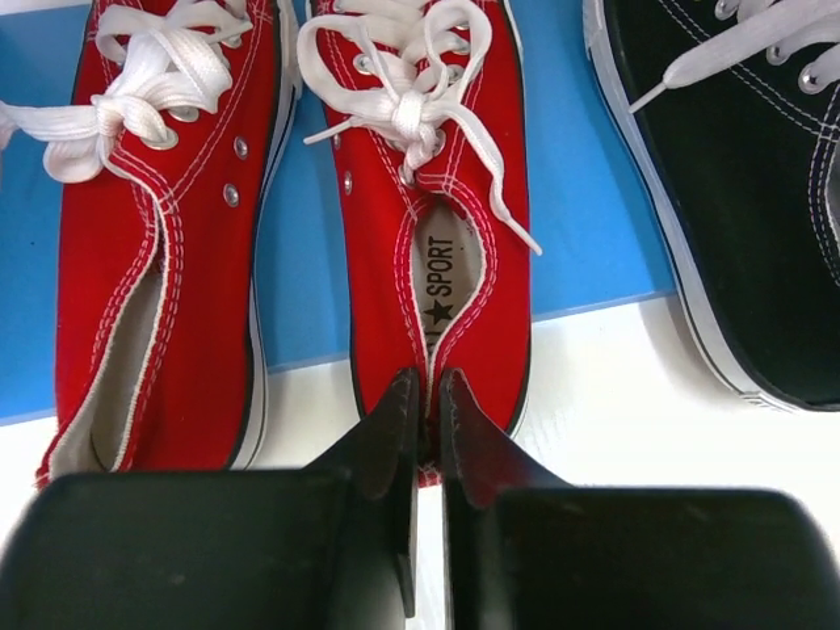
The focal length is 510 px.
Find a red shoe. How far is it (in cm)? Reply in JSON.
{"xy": [424, 112], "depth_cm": 15.8}
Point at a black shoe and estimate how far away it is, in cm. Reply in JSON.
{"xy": [733, 150], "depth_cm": 17.7}
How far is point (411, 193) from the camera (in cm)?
16.8
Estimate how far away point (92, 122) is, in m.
0.148
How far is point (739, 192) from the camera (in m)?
0.175
